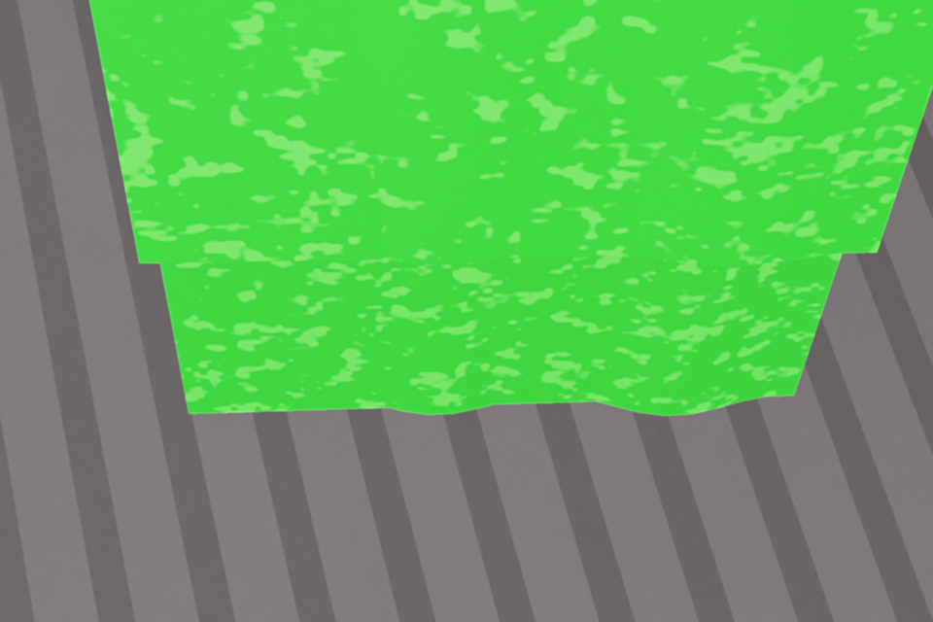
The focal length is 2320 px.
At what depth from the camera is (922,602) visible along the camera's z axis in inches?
30.56

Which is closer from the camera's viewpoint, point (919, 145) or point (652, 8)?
point (652, 8)

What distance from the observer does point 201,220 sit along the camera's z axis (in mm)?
496

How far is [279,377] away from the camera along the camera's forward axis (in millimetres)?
605

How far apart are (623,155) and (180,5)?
10.1 centimetres

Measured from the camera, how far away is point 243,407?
24.42 inches

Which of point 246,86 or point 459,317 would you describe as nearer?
point 246,86

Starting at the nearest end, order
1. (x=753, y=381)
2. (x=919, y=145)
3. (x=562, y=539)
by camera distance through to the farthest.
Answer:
(x=753, y=381) < (x=562, y=539) < (x=919, y=145)

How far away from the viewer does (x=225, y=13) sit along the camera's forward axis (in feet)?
1.429

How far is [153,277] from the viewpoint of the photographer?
2.727ft

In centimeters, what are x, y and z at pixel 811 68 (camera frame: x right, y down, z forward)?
(6.7, -4.7, 45.1)

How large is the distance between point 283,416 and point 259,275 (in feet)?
0.830

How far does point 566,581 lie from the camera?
0.777 metres

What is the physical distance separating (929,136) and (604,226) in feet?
1.294

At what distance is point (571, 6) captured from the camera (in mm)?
436

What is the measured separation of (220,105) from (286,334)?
0.431 feet

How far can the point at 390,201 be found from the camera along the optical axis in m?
0.492

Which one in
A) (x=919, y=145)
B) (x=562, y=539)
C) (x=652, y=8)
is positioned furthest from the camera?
(x=919, y=145)

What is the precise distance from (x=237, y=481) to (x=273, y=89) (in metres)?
0.353

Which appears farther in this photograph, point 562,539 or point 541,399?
point 562,539

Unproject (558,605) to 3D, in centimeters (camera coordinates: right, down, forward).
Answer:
(3.1, 9.8, 77.3)

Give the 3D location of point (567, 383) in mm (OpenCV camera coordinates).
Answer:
(27, 19, 615)

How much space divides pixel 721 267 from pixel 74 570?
0.308m
